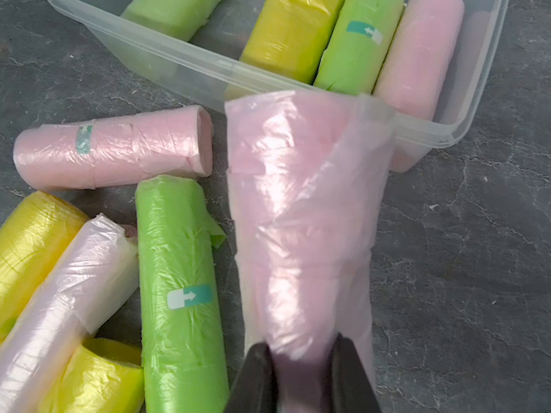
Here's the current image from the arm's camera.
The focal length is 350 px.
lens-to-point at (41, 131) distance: 26.2 cm
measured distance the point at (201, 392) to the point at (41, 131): 20.2 cm
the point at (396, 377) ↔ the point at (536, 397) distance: 9.0 cm
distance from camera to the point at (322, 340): 8.1 cm
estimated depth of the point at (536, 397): 23.1 cm
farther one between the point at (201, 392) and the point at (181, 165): the point at (181, 165)
